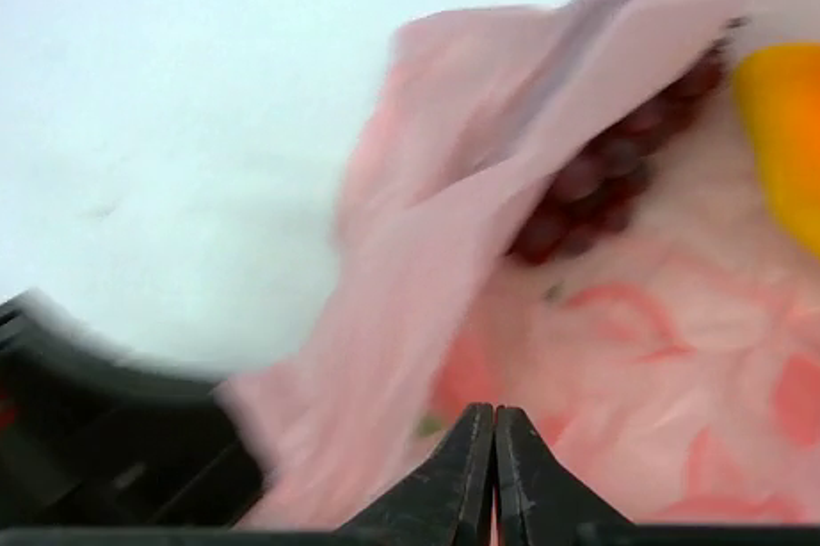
Prompt: Where, right or left, would the bag at (694, 342) be in a left-right mirrored copy of the picture?
Response: left

Prompt: To grab the bag at (694, 342), should the gripper move toward the right or left side of the image?
Response: right

Prompt: Moving sideways, through which edge could the orange-yellow fruit at (797, 146) leave the frame only after the longer trip: right or left?
Response: left

